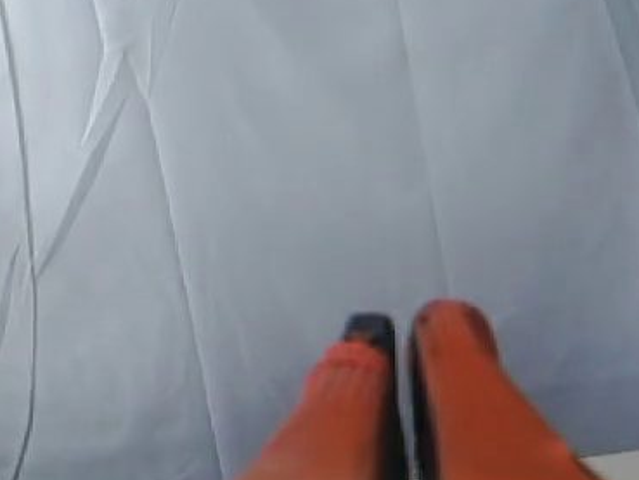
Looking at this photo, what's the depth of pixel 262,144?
78.1 centimetres.
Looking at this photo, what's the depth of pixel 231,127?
78.1 centimetres.
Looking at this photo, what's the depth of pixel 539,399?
80.9 centimetres.
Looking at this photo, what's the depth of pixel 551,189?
74.9 centimetres.
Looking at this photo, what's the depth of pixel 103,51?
78.0 centimetres.
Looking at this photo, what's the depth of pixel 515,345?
79.8 centimetres.
